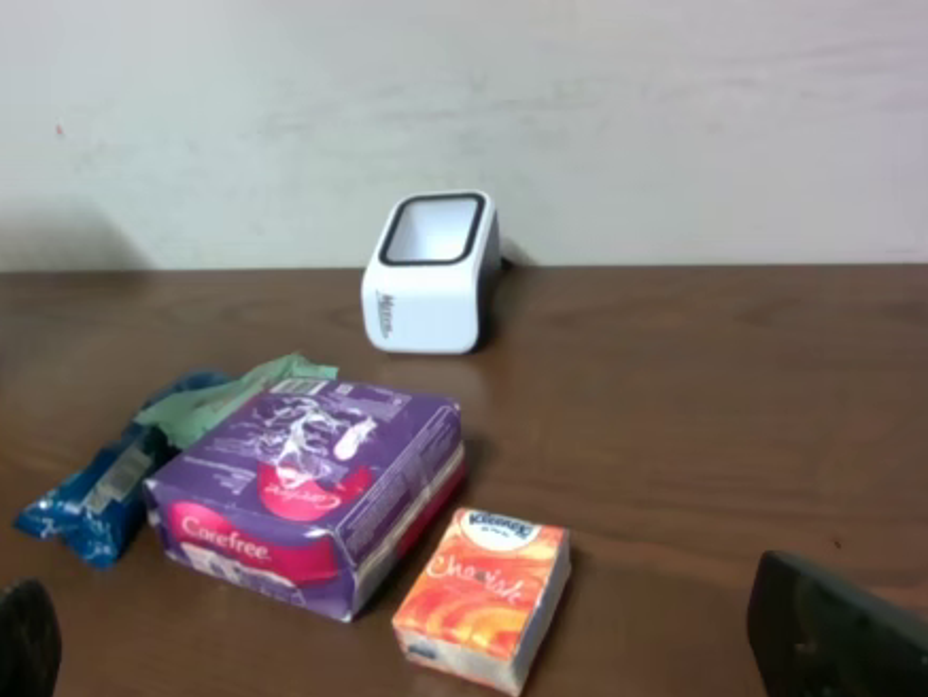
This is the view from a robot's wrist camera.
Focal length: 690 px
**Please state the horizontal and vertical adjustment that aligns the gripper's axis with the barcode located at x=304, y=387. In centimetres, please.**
Left by 4.8 centimetres; down by 9.4 centimetres

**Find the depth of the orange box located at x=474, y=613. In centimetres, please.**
27.1 centimetres

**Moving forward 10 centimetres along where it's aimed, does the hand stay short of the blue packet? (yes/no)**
Yes

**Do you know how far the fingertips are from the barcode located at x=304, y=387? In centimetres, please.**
29.7 centimetres

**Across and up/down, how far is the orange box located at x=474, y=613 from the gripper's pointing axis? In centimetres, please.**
Right by 3.4 centimetres; down by 12.6 centimetres

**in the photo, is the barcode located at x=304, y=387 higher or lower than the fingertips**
Higher

